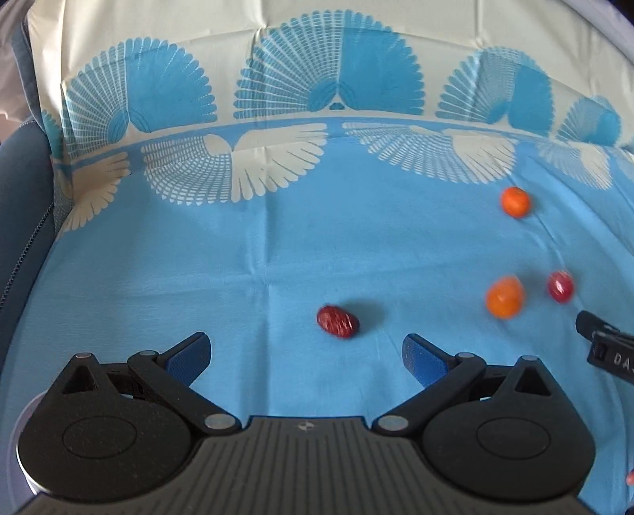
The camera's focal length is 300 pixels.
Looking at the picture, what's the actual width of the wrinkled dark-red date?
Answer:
21mm.
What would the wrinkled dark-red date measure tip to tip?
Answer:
34mm.
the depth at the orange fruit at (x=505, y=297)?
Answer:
201mm.
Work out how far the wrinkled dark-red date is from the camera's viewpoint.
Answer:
218mm.
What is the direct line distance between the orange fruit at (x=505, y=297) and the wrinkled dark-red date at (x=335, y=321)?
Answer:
142mm.
